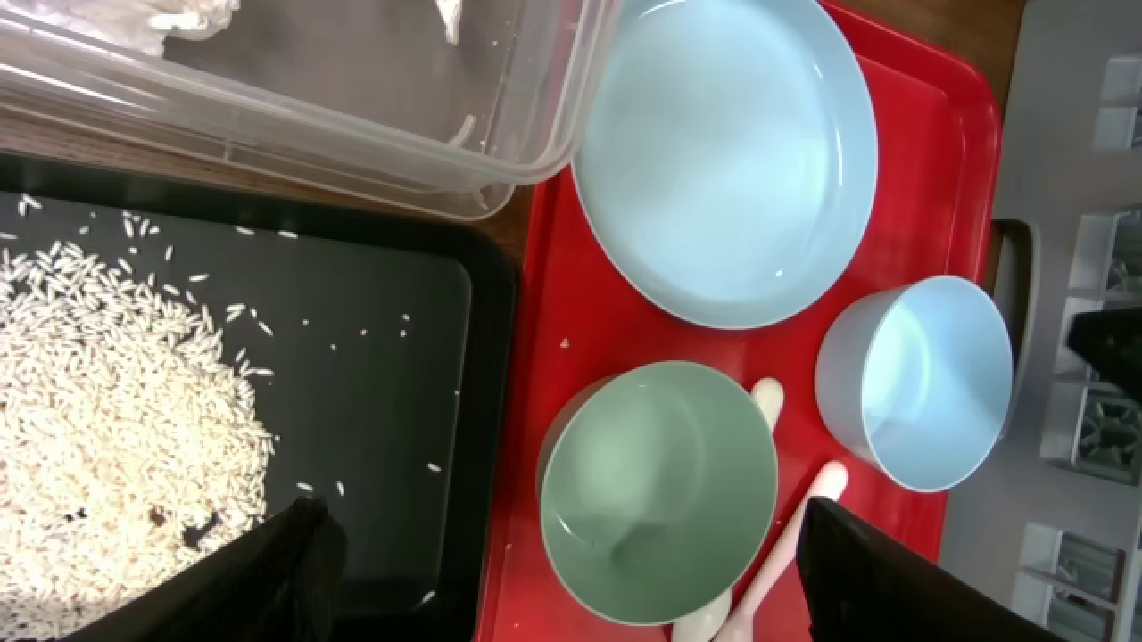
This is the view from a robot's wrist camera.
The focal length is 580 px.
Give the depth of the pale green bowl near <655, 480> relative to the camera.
30.5cm

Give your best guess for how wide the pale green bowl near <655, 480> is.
11.9cm

